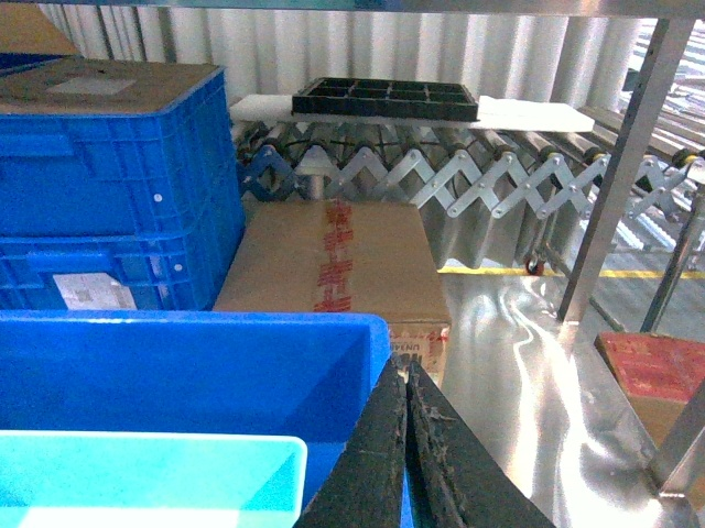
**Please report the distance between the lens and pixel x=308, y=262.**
81.2 cm

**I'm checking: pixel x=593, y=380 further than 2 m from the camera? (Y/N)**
N

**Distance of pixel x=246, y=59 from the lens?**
149.9 cm

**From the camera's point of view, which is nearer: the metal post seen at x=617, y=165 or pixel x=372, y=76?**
the metal post seen at x=617, y=165

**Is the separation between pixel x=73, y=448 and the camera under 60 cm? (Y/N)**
Y

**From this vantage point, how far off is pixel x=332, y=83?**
131.2 cm

